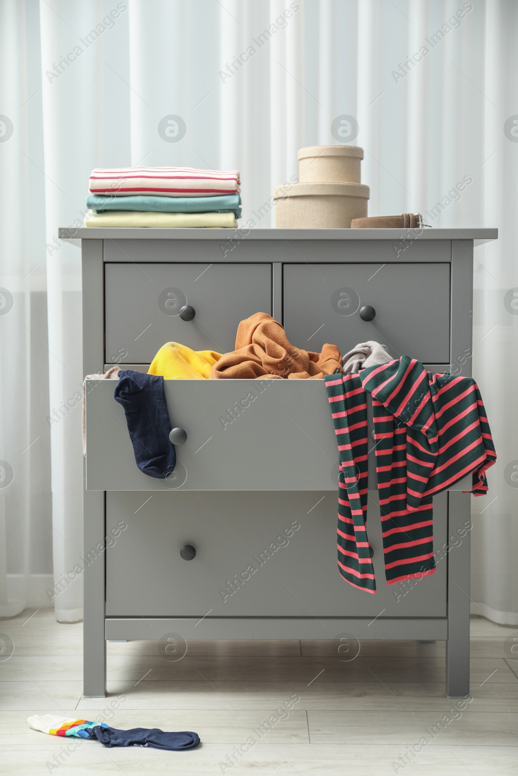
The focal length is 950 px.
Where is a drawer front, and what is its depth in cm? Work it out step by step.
Position in the image: (253, 558)
Edges: (109, 549), (444, 574)
Span in pixels = sqrt((444 - 109)**2 + (574 - 549)**2) = 336 px
Physical span ~ 64.0 cm
Distance = focal length * physical span / span in pixels = 950 * 64.0 / 336 = 181.0 cm
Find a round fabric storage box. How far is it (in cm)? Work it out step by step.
Position in the image: (319, 205)
Edges: (275, 208), (366, 202)
Span in pixels = sqrt((366 - 275)**2 + (208 - 202)**2) = 91 px
Physical span ~ 18.4 cm
Distance = focal length * physical span / span in pixels = 950 * 18.4 / 91 = 192.1 cm
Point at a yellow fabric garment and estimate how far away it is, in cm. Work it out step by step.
Position in the image: (159, 220)
Edges: (84, 218), (237, 223)
Span in pixels = sqrt((237 - 84)**2 + (223 - 218)**2) = 153 px
Physical span ~ 29.0 cm
Distance = focal length * physical span / span in pixels = 950 * 29.0 / 153 = 180.1 cm
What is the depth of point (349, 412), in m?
1.526
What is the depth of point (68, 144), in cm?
223.6
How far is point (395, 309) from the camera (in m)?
1.812
